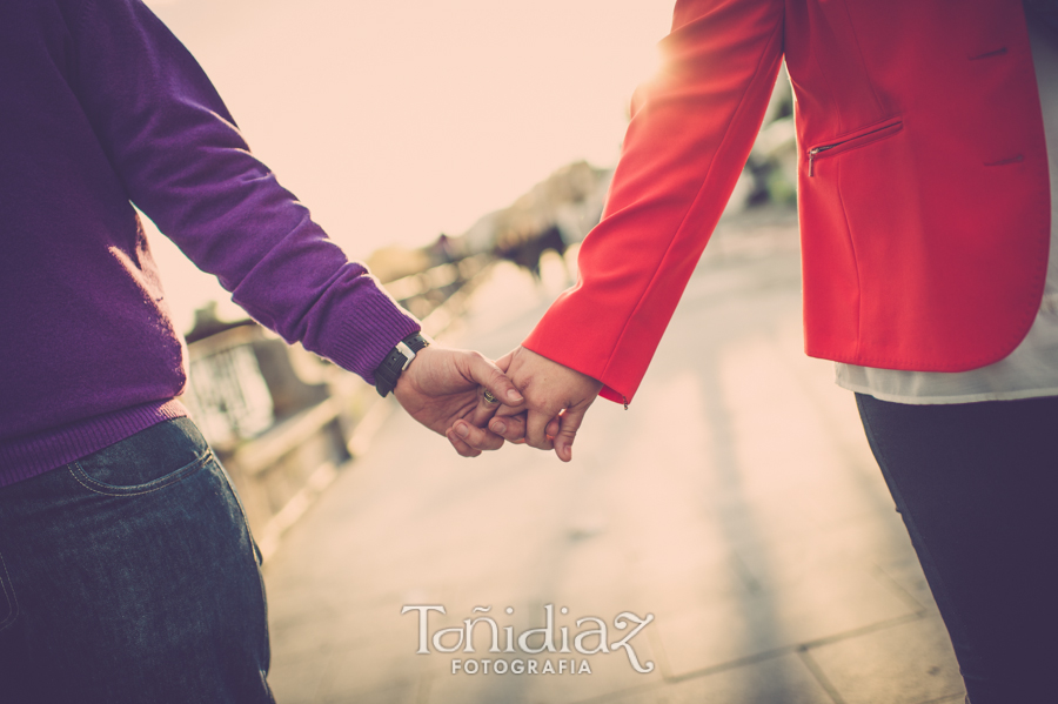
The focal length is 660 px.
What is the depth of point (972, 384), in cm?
41.5
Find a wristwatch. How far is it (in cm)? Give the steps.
Pixel: (397, 362)
Edges: (377, 390), (420, 333)
Apparent size = √((420 − 377)² + (390 − 333)²) = 71 px
Real size ≈ 6.4 cm
Depth = focal length × real size ÷ apparent size = 660 × 6.4 ÷ 71 = 59.5 cm
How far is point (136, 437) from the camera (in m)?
0.437
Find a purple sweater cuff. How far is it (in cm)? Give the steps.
Pixel: (367, 332)
Edges: (336, 363), (394, 301)
Apparent size = √((394 − 336)² + (363 − 301)²) = 85 px
Real size ≈ 7.3 cm
Depth = focal length × real size ÷ apparent size = 660 × 7.3 ÷ 85 = 56.7 cm
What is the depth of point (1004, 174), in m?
0.406
